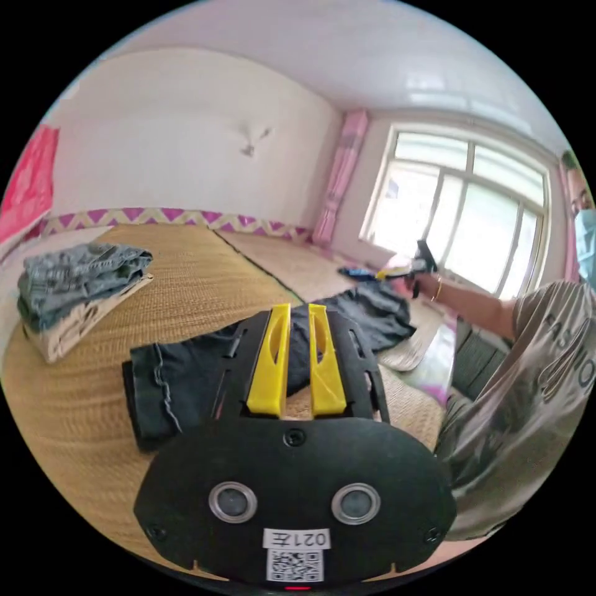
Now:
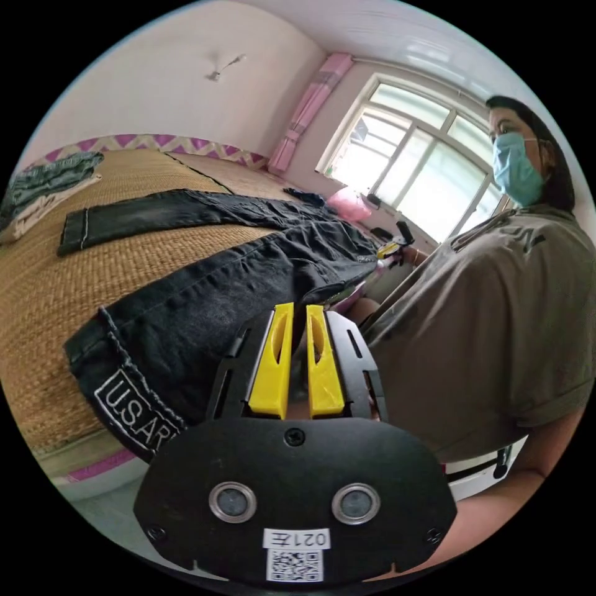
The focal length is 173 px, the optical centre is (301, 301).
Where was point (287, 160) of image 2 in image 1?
[330, 230]
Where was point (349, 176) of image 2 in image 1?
[394, 239]
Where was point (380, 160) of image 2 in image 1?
[420, 218]
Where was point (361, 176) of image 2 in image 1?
[405, 238]
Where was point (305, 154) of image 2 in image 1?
[346, 223]
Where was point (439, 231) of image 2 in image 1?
[489, 279]
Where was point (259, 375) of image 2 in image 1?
moved
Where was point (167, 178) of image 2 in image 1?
[232, 288]
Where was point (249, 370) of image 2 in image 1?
on the gripper
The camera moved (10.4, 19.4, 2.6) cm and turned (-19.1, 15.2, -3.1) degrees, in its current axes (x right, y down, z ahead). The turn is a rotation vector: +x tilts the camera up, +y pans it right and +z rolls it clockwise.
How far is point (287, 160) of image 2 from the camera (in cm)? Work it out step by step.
Same point in image 1: (330, 230)
Lens distortion: too large to triangulate
Depth by eye ≈ 184.9 cm
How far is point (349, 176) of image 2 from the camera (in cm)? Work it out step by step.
Same point in image 1: (394, 239)
Lens distortion: too large to triangulate
Depth by eye ≈ 172.0 cm
